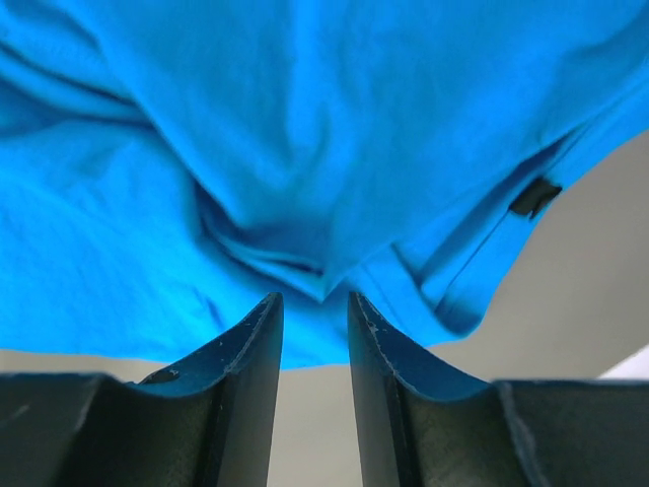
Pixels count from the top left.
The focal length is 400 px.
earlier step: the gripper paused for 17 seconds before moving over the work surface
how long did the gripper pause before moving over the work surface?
it paused for 17 seconds.
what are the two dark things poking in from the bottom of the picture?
the gripper's fingers
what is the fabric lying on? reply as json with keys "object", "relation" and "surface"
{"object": "fabric", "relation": "on", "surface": "plain greyish-beige surface"}
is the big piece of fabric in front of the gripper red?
no, it's blue
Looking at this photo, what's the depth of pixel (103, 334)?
About 237 millimetres.
